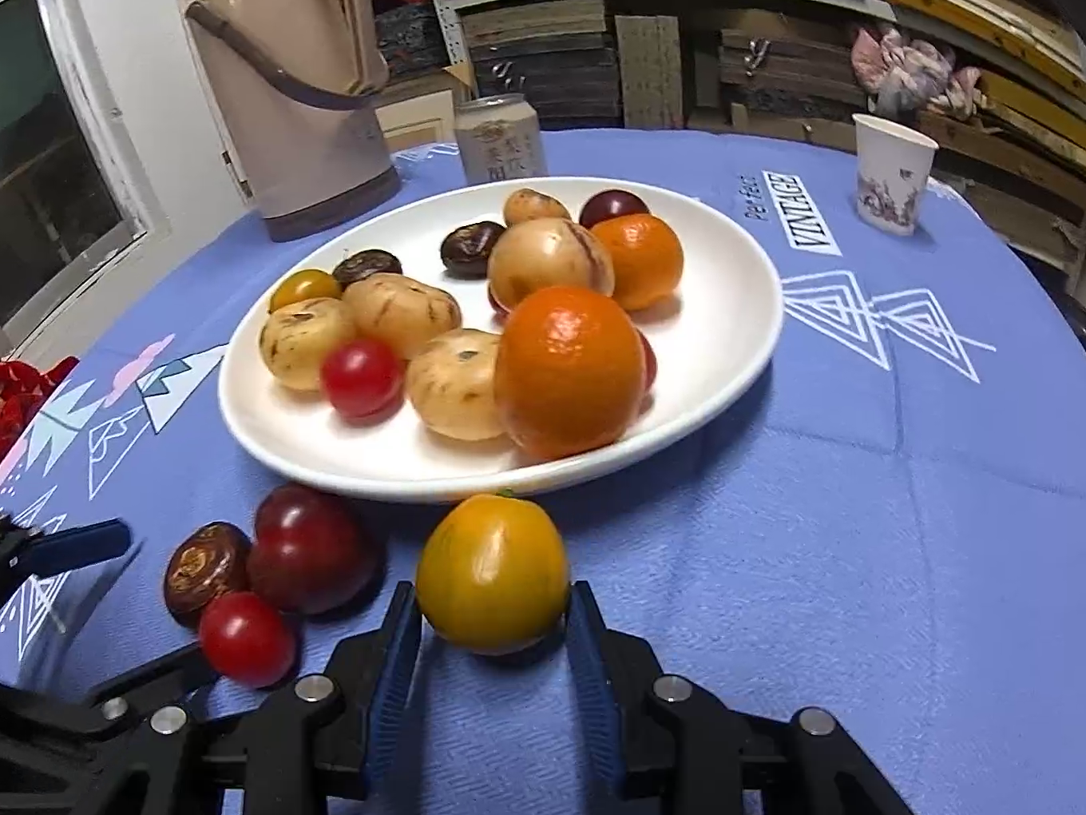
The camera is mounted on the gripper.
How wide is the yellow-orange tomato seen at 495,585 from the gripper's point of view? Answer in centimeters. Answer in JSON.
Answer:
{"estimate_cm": 3.6}
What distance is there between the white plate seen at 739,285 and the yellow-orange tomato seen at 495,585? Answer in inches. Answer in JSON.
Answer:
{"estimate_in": 6.8}
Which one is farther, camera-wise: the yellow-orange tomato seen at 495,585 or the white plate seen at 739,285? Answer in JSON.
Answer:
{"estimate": "white plate"}
